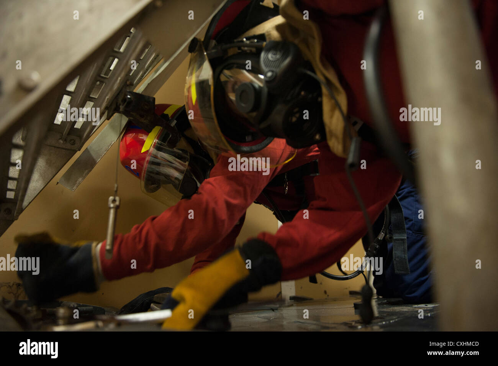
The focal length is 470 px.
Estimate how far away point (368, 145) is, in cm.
82.9
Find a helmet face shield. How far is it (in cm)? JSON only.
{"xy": [202, 102], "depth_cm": 88.1}
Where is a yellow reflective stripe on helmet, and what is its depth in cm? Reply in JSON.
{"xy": [193, 87], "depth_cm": 90.0}
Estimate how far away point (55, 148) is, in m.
1.061
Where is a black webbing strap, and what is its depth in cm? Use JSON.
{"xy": [398, 237], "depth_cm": 113.2}
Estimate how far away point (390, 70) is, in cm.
69.6
